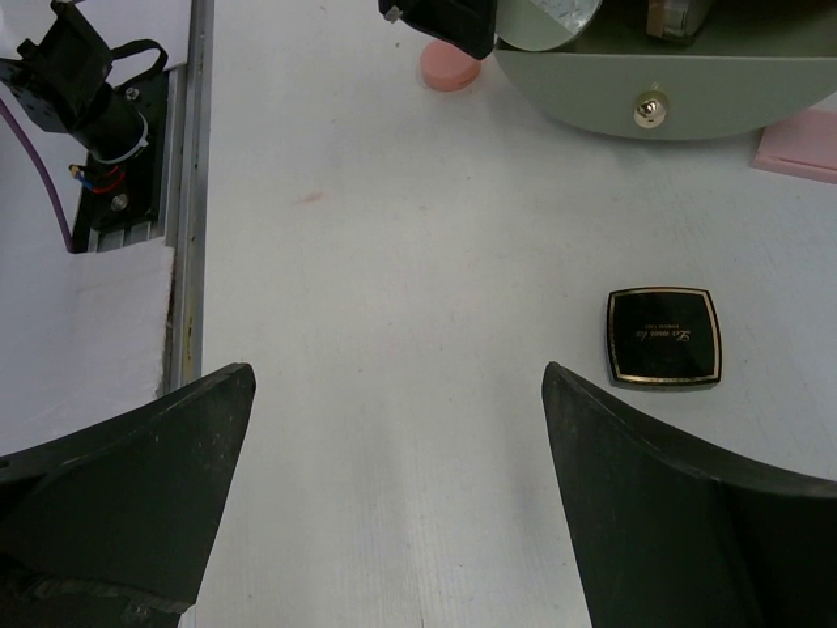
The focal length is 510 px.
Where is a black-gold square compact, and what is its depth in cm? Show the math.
Location: (663, 336)
Edges: (607, 337), (719, 337)
Size in pixels = 719 - 607 = 112 px
Physical size ≈ 6.7 cm
Depth = focal length * physical size / size in pixels = 510 * 6.7 / 112 = 30.5 cm
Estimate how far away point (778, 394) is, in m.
0.31
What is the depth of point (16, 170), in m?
0.58
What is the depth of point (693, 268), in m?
0.35
